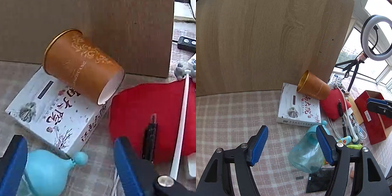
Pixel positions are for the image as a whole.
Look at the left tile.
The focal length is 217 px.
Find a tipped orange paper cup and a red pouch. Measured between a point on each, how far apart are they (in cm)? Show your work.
Tipped orange paper cup: at (83, 67), depth ≈ 24.0 cm
Red pouch: at (161, 117), depth ≈ 22.4 cm
Offset in the image plane ≈ 10.2 cm
Depth offset = 24.0 - 22.4 = 1.6 cm
Straight-line distance = √(offset in the image plane² + depth offset²) = √(10.2² + 1.6²) = 10.3 cm
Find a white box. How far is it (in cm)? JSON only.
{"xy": [55, 117], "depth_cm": 27.8}
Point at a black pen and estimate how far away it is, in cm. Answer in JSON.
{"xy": [150, 134], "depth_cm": 21.6}
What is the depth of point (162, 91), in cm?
24.1
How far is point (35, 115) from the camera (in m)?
0.29
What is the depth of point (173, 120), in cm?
21.6
